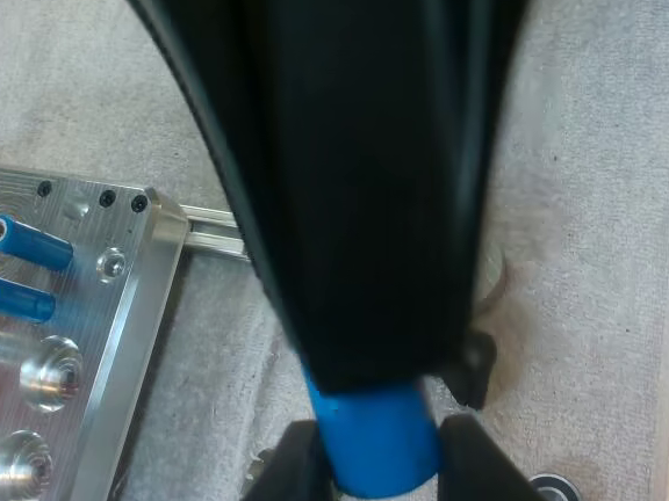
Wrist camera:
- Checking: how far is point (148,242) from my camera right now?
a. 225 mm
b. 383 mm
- b.
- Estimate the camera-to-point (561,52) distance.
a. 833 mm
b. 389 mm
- b.
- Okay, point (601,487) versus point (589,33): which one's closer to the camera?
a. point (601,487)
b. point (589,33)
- a.
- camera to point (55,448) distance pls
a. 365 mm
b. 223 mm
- a.
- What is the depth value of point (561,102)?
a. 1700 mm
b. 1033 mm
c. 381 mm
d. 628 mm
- c.
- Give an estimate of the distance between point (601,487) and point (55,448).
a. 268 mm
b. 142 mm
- a.
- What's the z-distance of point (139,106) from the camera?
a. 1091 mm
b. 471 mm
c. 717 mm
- b.
